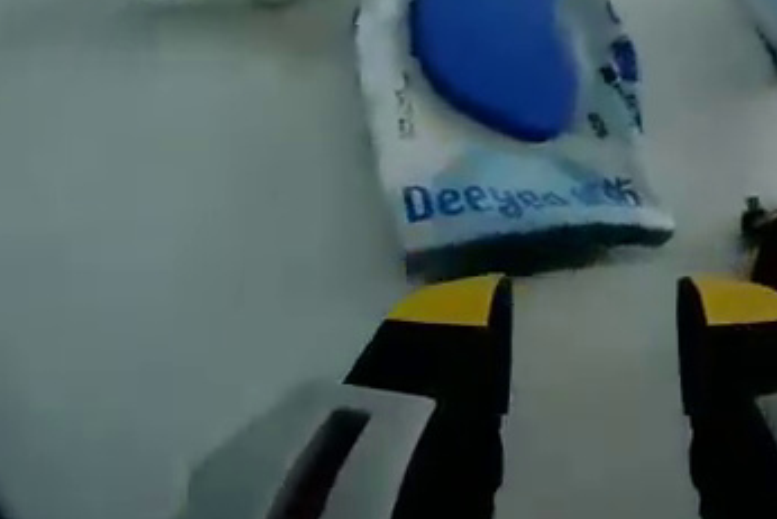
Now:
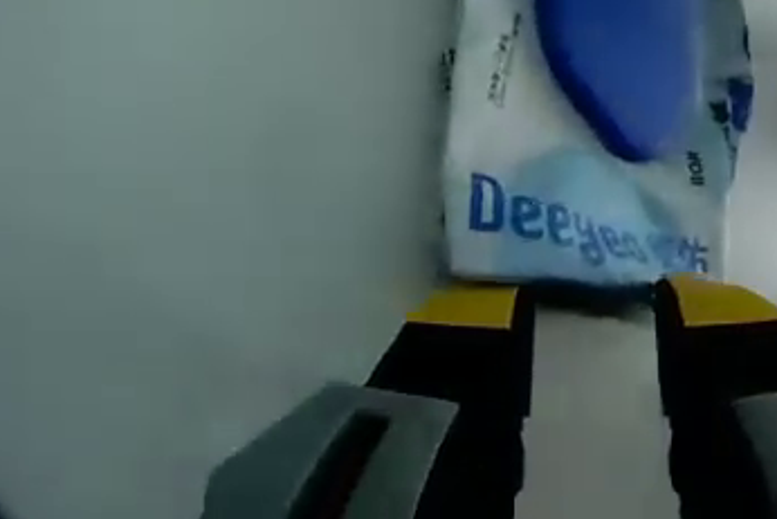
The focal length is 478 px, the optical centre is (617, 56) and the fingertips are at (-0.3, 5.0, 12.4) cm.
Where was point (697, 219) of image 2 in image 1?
[613, 162]
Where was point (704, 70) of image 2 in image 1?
[585, 48]
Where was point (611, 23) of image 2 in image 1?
[485, 50]
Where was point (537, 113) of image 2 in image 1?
[443, 133]
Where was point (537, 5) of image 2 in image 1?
[420, 61]
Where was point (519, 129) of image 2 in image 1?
[432, 148]
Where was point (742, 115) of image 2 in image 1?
[631, 69]
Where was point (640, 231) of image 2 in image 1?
[562, 188]
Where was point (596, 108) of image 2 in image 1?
[496, 115]
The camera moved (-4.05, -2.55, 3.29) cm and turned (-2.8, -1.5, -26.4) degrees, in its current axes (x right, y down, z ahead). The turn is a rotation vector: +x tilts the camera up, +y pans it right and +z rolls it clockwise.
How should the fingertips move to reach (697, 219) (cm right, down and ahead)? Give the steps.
Match in image 1: (613, 162)
Lens distortion: small
Corrected for the turn = (613, 162) rotated by (2.8, 1.5, 26.4) degrees = (584, 129)
Disparity in x = 584 - 697 = -113 px
Pixels from centre = 584 - 617 = -33 px
Depth = (focal length × move right - pixels from centre × move ahead) / disparity = (478 × (-4.05) - (-33) × 3.29) / (-113) = (-1935.9 - (-108.57)) / (-113) = -1827.33 / (-113) = 16.2 cm
Right of the camera ≈ 2.8 cm
Down from the camera ≈ 5.8 cm
From the fingertips = (right, down, depth) - fingertips = (2.8, 5.8, 16.2) - (-0.3, 5.0, 12.4) = (3.1, 0.8, 3.8) cm
Is that point where the fingertips would close? no
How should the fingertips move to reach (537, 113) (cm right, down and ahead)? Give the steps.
Match in image 1: (443, 133)
Lens distortion: too large to triangulate
Estimated depth ≈ 14.2 cm
Right of the camera = (x - centre x) × depth / focal length = (537 - 617) × 14.2 / 478 = -2.4 cm
Down from the camera = (y - centre y) × depth / focal length = (113 - 56) × 14.2 / 478 = 1.7 cm
From the fingertips = (right, down, depth) - fingertips = (-2.4, 1.7, 14.2) - (-0.3, 5.0, 12.4) = (-2.1, -3.3, 1.8) cm
Is that point where the fingertips would close? no
